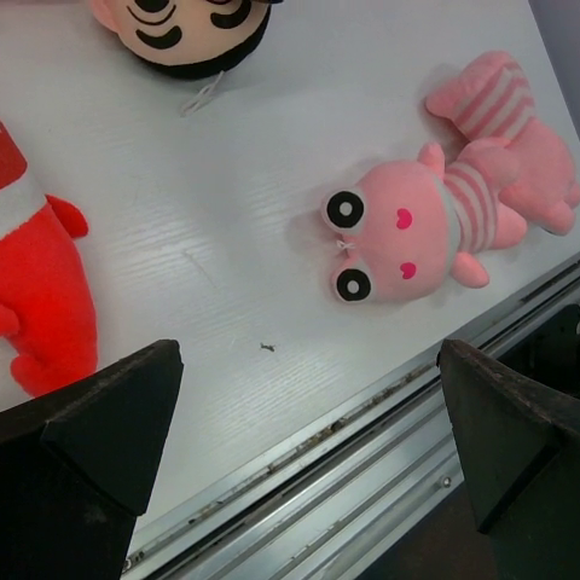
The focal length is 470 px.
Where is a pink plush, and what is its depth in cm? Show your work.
Pixel: (487, 102)
Opposite edges: (461, 73), (573, 208)
Apparent span = sqrt((573 - 461)^2 + (208 - 73)^2) = 175 px
Real span ≈ 18.4 cm
Depth = focal length * real span / apparent span = 470 * 18.4 / 175 = 49.4 cm
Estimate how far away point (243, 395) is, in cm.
35.8
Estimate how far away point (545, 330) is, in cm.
53.5
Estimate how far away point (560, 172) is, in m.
0.47
